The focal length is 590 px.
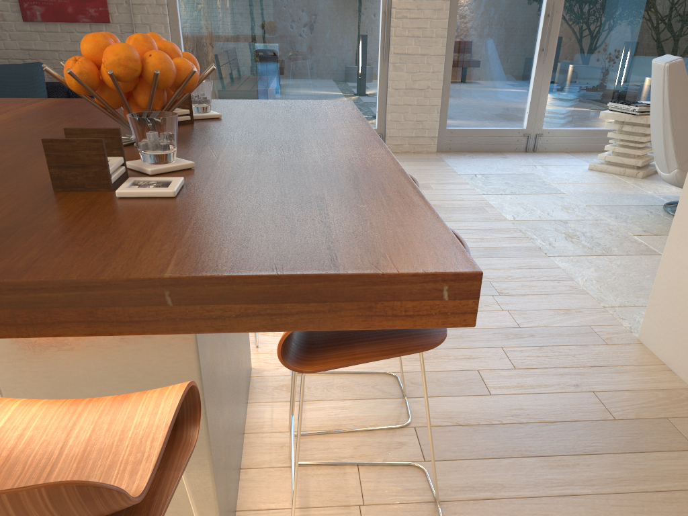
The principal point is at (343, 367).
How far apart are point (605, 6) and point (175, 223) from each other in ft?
20.8

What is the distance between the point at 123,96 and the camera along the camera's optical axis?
1199 mm

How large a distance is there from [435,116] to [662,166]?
249cm

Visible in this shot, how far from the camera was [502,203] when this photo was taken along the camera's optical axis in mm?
4397

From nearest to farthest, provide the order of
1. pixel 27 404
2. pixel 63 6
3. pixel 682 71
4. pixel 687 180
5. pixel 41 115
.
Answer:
pixel 27 404 → pixel 41 115 → pixel 687 180 → pixel 682 71 → pixel 63 6

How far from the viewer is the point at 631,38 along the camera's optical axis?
5728mm

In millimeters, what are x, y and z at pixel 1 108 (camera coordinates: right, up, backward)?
(-1054, 797, -1804)

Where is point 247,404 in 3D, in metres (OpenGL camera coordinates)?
(-0.34, -0.13, -2.05)

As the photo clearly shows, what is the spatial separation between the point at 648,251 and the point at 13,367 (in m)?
3.50

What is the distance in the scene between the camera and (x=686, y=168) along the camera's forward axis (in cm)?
382

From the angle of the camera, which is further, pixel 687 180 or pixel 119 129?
pixel 687 180

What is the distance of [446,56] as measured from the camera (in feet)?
18.5

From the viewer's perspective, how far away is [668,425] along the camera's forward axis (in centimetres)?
199

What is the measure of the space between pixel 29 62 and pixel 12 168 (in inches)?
211

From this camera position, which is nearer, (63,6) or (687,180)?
(687,180)

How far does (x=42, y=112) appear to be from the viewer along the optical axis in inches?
68.6

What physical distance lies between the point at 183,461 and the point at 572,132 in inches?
250

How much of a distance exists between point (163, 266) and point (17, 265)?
17 centimetres

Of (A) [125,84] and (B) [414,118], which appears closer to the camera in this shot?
(A) [125,84]

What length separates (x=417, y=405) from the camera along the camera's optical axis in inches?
81.5

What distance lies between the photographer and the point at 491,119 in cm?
601

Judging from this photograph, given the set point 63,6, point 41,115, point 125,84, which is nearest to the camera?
point 125,84

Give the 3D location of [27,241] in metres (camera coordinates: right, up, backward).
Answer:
(-0.41, 0.16, -0.75)
